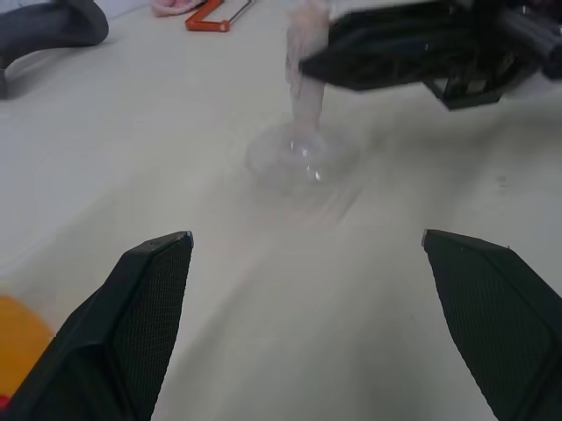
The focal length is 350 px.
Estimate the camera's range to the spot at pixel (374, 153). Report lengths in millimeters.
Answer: Close to 246 mm.
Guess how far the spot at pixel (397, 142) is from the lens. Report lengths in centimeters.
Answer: Somewhere near 24.9 cm.
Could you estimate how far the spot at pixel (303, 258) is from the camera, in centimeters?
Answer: I'd estimate 19.7 cm.
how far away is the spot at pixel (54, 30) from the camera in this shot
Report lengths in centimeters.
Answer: I'd estimate 44.0 cm.
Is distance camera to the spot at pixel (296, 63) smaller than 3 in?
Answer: no
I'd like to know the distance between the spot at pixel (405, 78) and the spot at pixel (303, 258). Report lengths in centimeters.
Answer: I get 10.6 cm.
